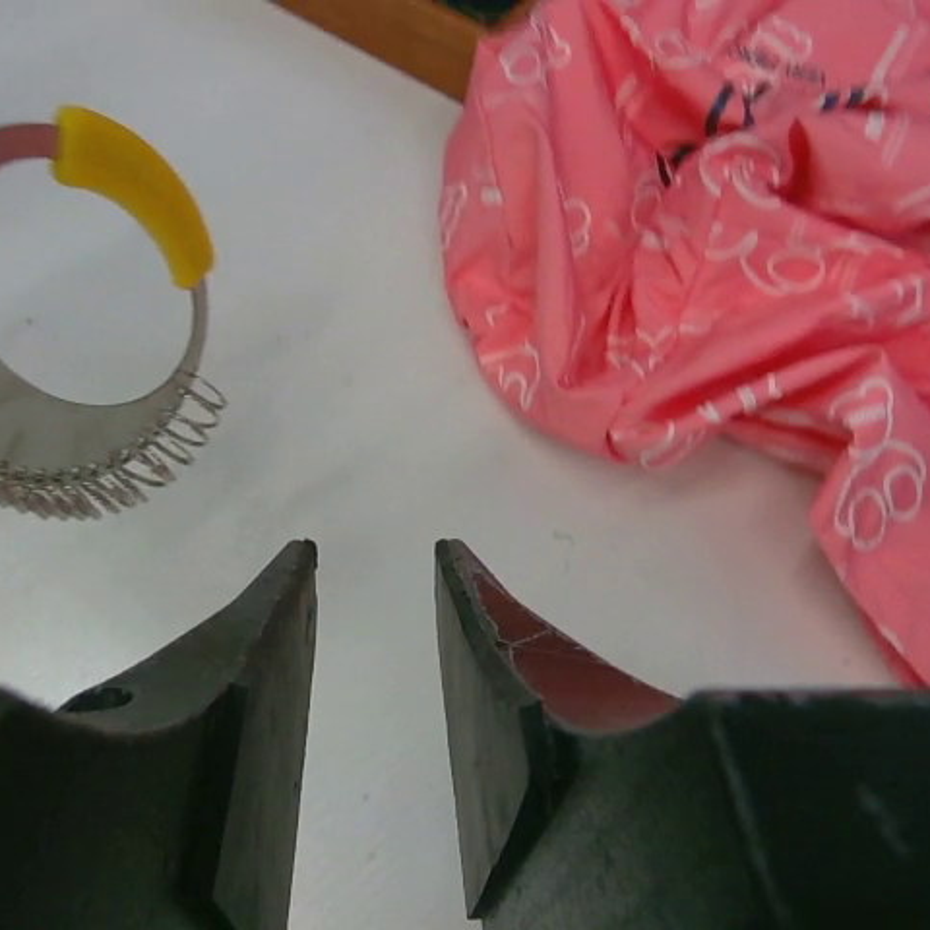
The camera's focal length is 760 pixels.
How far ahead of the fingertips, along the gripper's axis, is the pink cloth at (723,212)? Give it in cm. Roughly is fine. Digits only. 19
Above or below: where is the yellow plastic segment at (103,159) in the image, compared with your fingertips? above
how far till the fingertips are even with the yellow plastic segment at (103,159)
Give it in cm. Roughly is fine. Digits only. 8
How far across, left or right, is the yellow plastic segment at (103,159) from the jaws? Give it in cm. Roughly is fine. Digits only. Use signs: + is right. -6
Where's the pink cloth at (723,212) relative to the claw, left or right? right
